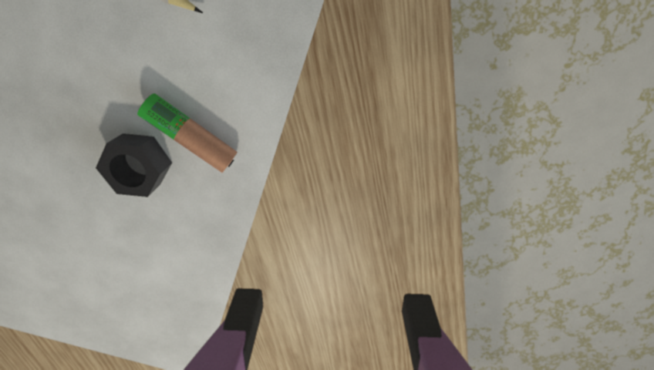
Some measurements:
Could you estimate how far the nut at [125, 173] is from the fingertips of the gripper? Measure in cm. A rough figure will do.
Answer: 21
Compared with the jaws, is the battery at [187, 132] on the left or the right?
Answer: left
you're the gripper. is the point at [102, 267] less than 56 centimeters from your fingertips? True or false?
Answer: true
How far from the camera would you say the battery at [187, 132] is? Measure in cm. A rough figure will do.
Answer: 24
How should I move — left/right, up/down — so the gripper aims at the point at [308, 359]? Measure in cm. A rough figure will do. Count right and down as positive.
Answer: [-2, 23]
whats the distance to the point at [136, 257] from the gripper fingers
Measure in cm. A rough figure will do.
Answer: 25
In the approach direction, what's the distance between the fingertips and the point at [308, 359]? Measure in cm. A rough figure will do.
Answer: 15
